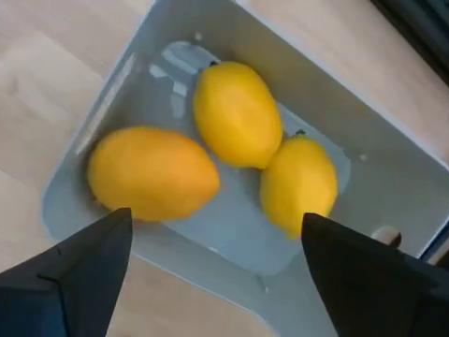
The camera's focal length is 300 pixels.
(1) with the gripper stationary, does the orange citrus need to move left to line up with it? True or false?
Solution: False
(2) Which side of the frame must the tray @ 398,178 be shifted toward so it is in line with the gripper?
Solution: Left
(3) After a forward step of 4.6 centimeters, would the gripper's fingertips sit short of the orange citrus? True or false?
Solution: True
